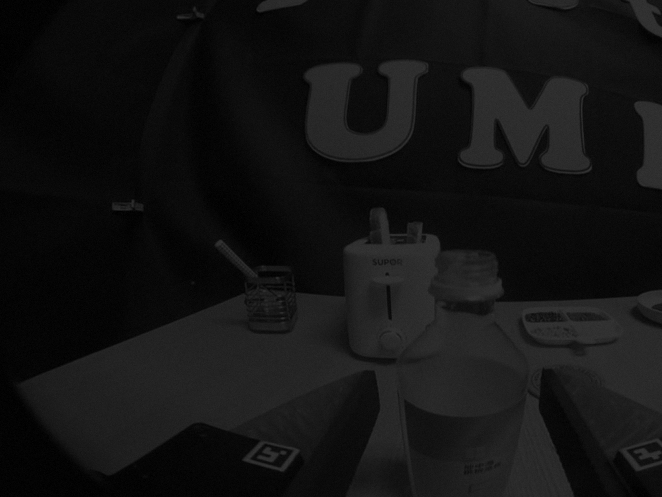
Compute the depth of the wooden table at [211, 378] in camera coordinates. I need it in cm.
36.5
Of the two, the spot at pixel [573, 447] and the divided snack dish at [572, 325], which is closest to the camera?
spot at pixel [573, 447]
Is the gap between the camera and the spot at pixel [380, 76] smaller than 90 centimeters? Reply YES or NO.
YES
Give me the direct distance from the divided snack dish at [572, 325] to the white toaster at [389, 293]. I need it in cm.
29.4
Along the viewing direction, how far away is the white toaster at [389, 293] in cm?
37.5
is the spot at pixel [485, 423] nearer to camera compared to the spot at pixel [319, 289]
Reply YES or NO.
YES
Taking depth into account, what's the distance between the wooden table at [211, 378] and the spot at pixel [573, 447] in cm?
38.6
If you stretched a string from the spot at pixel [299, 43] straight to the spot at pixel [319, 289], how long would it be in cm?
71.2
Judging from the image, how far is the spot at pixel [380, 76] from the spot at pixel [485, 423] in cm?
80.5
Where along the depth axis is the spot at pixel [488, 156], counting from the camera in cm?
65.9
